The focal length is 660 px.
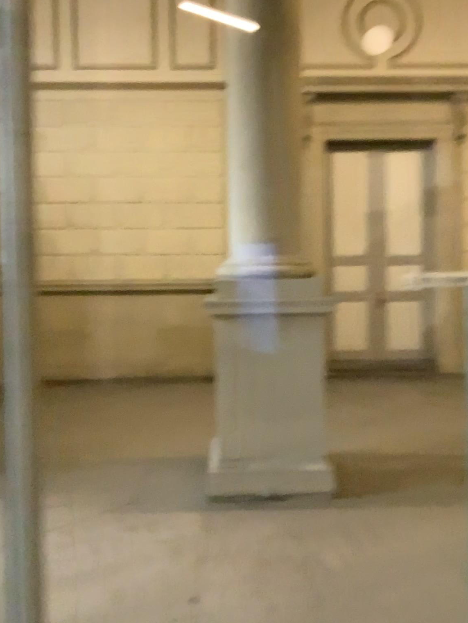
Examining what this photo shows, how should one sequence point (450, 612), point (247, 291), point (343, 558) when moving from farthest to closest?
point (247, 291) > point (343, 558) > point (450, 612)

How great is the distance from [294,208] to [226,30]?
1.28 meters

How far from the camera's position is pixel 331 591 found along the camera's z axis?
3.16 m

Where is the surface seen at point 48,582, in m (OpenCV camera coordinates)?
(-0.90, 1.31, 3.29)

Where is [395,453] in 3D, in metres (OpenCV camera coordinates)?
(1.20, 1.06, 4.94)

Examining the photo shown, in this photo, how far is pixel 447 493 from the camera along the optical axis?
435 centimetres

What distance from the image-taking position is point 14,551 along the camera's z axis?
145cm

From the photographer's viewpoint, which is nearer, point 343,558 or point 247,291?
point 343,558

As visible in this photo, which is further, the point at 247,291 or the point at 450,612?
the point at 247,291

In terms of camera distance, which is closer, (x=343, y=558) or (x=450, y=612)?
(x=450, y=612)

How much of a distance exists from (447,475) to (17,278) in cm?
394

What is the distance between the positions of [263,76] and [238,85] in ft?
0.59

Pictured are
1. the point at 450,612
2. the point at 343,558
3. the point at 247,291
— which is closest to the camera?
the point at 450,612

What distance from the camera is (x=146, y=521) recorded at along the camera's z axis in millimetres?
4053

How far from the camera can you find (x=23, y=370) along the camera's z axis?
145cm

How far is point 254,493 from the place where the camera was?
173 inches

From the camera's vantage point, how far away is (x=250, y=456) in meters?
4.48

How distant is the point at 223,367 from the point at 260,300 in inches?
20.4

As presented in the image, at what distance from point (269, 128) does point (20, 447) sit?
11.3 feet

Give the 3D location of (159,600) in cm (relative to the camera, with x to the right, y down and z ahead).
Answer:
(-34, 133, 312)

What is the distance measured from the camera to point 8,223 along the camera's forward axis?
1.41 metres

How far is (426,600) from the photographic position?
304 cm

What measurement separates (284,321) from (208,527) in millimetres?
1372
